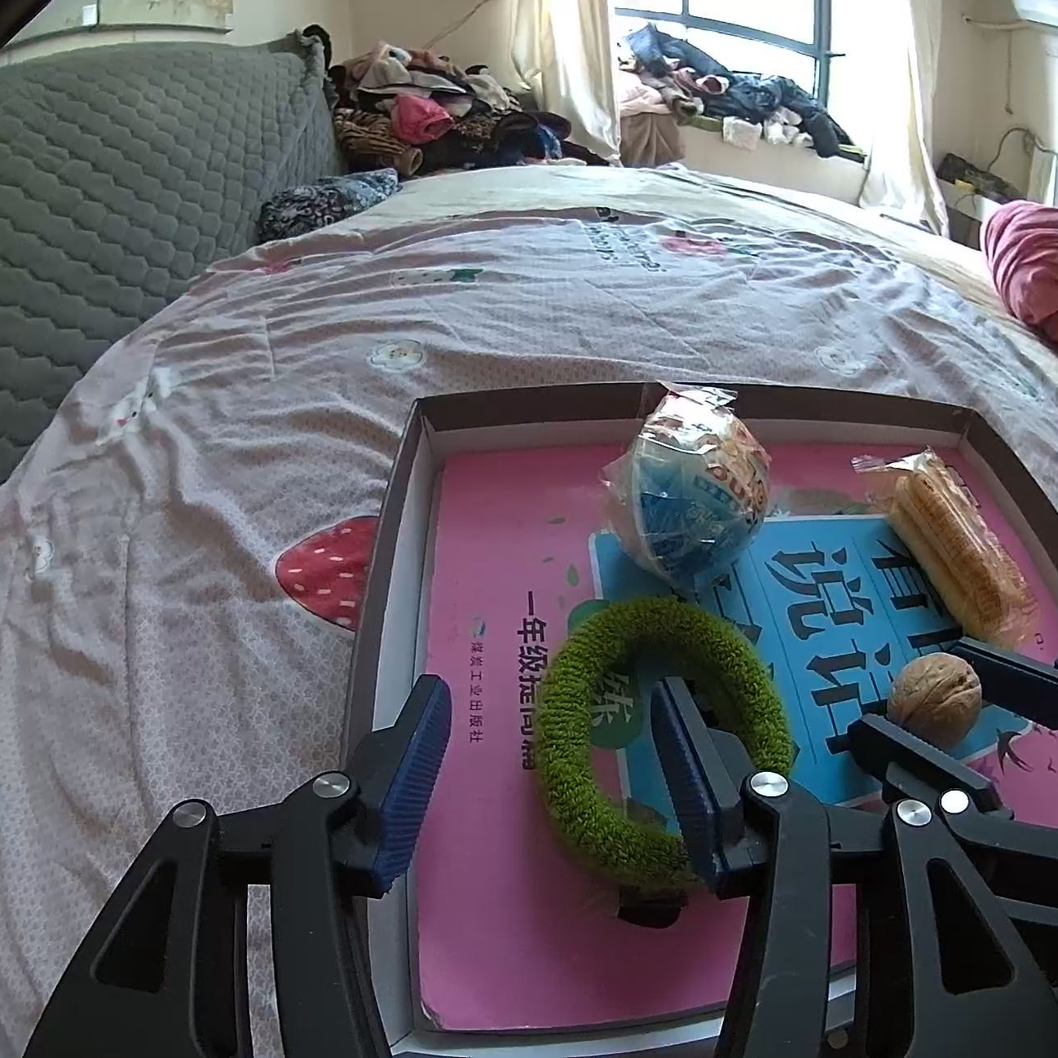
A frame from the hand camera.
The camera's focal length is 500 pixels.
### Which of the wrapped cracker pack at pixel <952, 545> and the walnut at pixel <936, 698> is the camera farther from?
The wrapped cracker pack

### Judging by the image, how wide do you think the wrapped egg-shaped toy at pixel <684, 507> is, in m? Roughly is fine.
0.05 meters

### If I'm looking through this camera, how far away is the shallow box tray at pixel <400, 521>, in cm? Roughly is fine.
17 centimeters

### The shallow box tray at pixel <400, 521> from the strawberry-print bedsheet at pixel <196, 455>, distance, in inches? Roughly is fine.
7 inches

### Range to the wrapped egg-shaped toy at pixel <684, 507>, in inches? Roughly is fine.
6 inches

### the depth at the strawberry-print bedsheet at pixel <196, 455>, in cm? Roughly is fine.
23 centimeters

